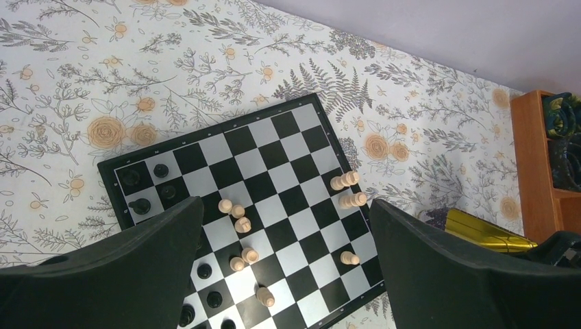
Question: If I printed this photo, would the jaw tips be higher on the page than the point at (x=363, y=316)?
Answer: Yes.

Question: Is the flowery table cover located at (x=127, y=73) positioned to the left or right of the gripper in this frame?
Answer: Left.

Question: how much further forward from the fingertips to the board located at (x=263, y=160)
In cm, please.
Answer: 16 centimetres.

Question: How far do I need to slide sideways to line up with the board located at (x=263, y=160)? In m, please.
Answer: Left by 0.03 metres.

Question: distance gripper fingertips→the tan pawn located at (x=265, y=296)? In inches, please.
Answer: 8 inches.

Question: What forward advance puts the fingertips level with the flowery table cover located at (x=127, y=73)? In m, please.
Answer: 0.24 metres.

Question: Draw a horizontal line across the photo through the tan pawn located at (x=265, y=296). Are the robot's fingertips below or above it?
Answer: Above.

